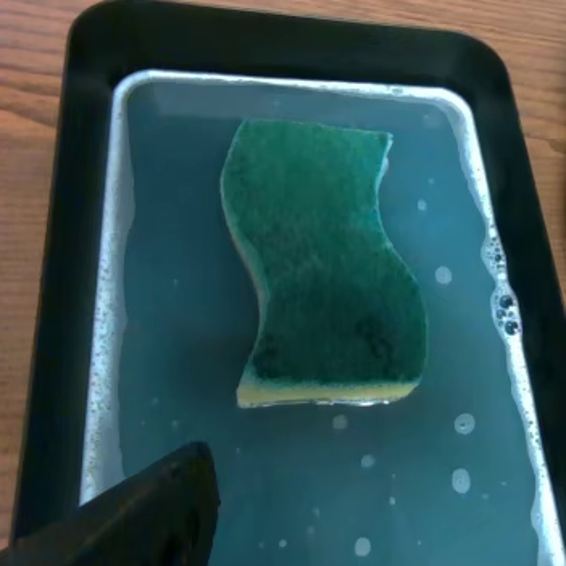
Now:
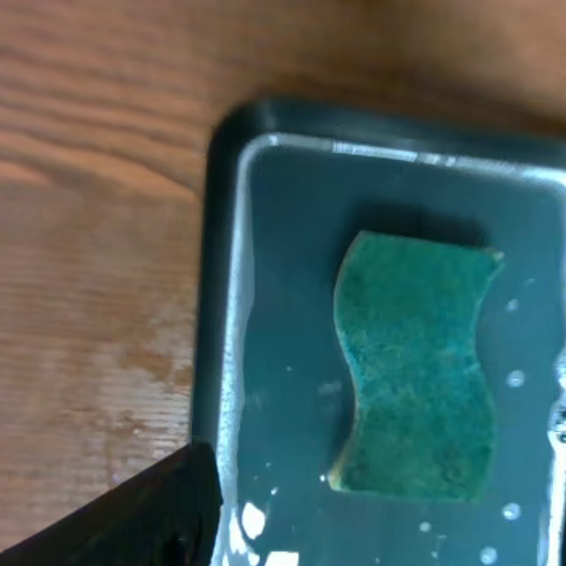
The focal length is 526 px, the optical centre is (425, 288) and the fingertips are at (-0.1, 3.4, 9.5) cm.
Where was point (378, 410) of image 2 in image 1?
[282, 292]
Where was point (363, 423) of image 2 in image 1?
[267, 308]
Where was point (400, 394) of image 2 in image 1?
[305, 269]
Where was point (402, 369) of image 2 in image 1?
[302, 243]
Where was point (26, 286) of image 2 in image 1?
out of view
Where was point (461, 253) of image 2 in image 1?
[349, 131]
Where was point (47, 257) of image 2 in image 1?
out of view
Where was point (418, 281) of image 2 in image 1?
[307, 155]
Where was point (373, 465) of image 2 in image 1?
[284, 348]
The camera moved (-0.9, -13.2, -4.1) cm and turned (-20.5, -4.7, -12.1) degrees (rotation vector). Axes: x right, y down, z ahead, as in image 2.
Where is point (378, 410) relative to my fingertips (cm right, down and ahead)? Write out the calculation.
Same point in image 1: (282, 292)
Lens distortion: small
With the camera's turn undone = (282, 292) rotated by (20.5, 4.7, 12.1) degrees = (342, 71)
Disparity in y = 71 - 410 = -339 px
Pixels from centre = 71 - 288 = -217 px
Depth = (focal length · move down - pixels from centre · move ahead) / disparity = (526 · (-13.2) - (-217) · (-4.1)) / (-339) = (-6943.2 - 889.7) / (-339) = -7832.9 / (-339) = 23.1 cm
Right of the camera = (x - centre x) · depth / focal length = (378 - 425) · 23.1 / 526 = -2.1 cm
Down from the camera = (y - centre y) · depth / focal length = (410 - 288) · 23.1 / 526 = 5.4 cm
Offset = (right, down, depth) - fingertips = (-2.1, 5.4, 23.1) - (-0.1, 3.4, 9.5) = (-2.0, 2.0, 13.6) cm
If I closed now, would that point be between the fingertips? no
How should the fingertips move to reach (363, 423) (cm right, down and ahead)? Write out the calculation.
Same point in image 1: (267, 308)
Lens distortion: small
With the camera's turn undone = (267, 308) rotated by (20.5, 4.7, 12.1) degrees = (325, 85)
Disparity in y = 85 - 423 = -338 px
Pixels from centre = 85 - 288 = -203 px
Depth = (focal length · move down - pixels from centre · move ahead) / disparity = (526 · (-13.2) - (-203) · (-4.1)) / (-338) = (-6943.2 - 832.3) / (-338) = -7775.5 / (-338) = 23.0 cm
Right of the camera = (x - centre x) · depth / focal length = (363 - 425) · 23.0 / 526 = -2.7 cm
Down from the camera = (y - centre y) · depth / focal length = (423 - 288) · 23.0 / 526 = 5.9 cm
Offset = (right, down, depth) - fingertips = (-2.7, 5.9, 23.0) - (-0.1, 3.4, 9.5) = (-2.6, 2.5, 13.5) cm
If I closed now, would that point be between the fingertips? no
